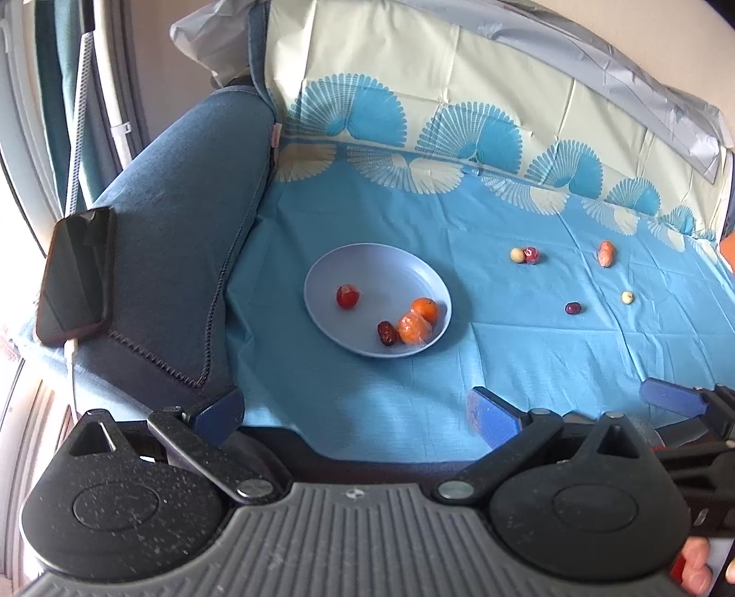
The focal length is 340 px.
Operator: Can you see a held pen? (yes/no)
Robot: No.
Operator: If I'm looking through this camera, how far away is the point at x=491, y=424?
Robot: 11.3 centimetres.
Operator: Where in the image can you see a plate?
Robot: x=322, y=271
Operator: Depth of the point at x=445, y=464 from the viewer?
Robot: 34.0 centimetres.
